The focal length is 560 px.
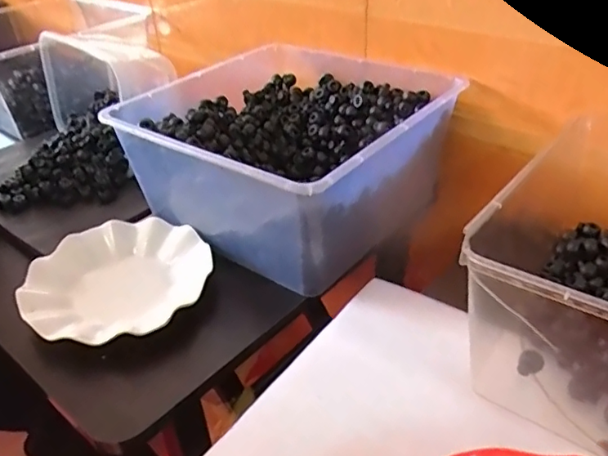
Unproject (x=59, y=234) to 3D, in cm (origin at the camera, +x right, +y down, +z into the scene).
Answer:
(-28.0, 0.8, 63.8)

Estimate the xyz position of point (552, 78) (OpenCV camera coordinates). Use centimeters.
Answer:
(25.7, -15.6, 57.9)

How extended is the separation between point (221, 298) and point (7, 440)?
843mm

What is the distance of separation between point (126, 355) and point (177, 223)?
6.67 inches

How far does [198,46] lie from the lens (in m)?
1.052

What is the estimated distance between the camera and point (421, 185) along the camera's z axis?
2.124 ft

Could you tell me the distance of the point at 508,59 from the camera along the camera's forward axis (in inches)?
23.52

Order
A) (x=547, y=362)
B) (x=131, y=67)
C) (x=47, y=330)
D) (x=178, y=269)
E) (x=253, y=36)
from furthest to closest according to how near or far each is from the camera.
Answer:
(x=253, y=36)
(x=131, y=67)
(x=178, y=269)
(x=47, y=330)
(x=547, y=362)

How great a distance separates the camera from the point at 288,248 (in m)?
0.532

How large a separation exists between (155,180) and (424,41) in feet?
1.161

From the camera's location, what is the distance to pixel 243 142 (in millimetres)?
649

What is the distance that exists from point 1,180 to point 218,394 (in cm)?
44.9

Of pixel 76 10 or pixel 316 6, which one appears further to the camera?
pixel 76 10

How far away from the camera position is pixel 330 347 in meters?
0.464

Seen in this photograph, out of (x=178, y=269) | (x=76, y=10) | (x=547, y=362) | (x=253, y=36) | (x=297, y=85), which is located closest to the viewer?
(x=547, y=362)

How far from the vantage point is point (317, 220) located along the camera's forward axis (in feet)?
1.620

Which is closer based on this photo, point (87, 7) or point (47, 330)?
point (47, 330)

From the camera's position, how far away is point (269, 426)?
41.2 cm

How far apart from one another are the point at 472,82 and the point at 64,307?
1.619ft

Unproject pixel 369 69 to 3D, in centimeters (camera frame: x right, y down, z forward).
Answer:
(8.3, -19.9, 70.2)

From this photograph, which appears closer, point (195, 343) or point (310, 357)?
point (310, 357)

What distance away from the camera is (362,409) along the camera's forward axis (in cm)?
42.2

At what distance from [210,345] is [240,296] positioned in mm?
62
